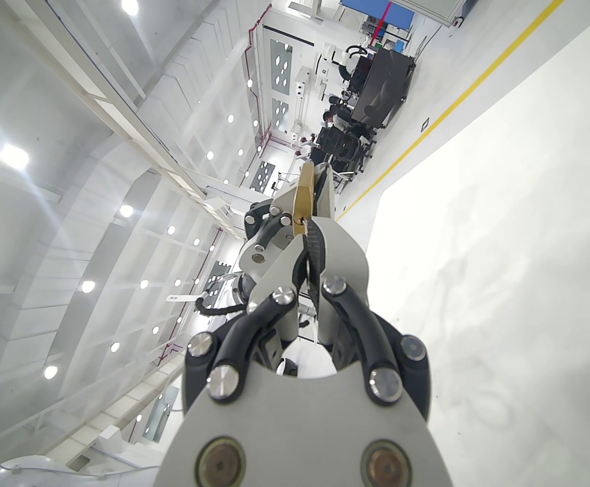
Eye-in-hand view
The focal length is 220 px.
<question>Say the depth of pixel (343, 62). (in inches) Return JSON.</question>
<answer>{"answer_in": 130.1}</answer>
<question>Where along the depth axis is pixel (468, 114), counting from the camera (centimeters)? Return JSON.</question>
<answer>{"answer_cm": 153.9}</answer>
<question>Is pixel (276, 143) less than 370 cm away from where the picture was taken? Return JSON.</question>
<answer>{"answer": false}</answer>
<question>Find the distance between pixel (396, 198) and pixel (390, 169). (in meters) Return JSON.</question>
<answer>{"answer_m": 2.492}</answer>
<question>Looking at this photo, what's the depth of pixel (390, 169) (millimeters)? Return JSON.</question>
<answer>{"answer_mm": 2777}</answer>
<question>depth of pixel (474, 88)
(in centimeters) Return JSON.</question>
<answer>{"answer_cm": 156.7}</answer>
